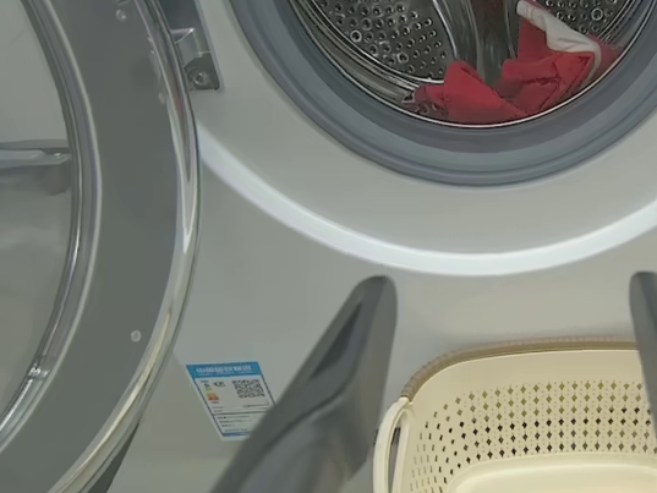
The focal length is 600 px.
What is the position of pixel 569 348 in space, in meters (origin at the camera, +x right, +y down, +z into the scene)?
(0.203, 0.089, 0.483)

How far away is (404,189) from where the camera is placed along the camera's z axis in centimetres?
45.3

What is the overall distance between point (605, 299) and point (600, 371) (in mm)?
69

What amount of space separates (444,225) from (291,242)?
120 mm

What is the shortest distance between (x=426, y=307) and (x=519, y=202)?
0.121 m

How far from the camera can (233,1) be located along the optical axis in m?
0.398

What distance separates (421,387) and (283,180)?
0.655 ft

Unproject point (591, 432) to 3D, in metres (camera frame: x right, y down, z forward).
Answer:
(0.235, 0.173, 0.510)

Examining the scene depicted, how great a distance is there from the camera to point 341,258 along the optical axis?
492 millimetres

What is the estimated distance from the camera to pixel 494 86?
438 millimetres

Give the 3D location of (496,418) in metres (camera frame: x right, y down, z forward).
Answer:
(0.149, 0.158, 0.529)

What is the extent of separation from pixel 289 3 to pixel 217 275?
22.7 cm

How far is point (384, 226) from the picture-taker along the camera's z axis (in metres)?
0.469

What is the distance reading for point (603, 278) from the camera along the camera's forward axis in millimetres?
452

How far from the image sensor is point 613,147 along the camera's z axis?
39.4 cm

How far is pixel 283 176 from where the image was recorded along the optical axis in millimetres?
461

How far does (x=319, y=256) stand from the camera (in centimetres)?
49.5

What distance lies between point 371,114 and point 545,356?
255 mm
